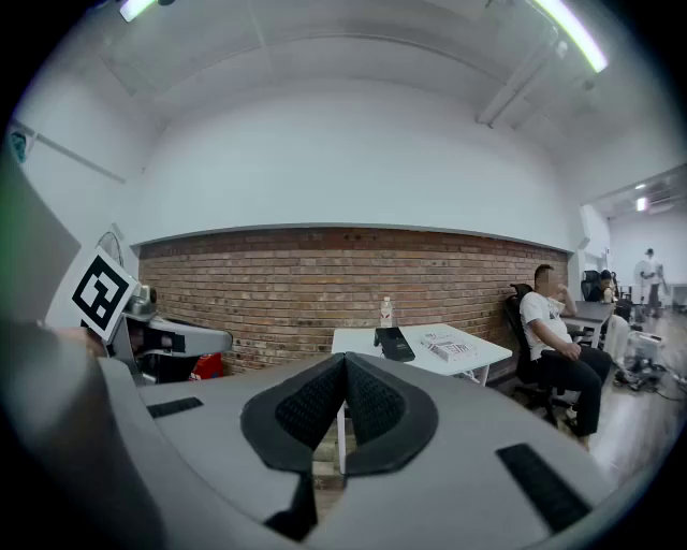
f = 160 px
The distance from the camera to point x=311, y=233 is 111.2 cm.
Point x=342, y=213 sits 97.5 cm from the camera.
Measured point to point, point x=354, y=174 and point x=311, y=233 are 49.9 cm apart.
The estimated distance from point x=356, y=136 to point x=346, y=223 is 70.7 cm.
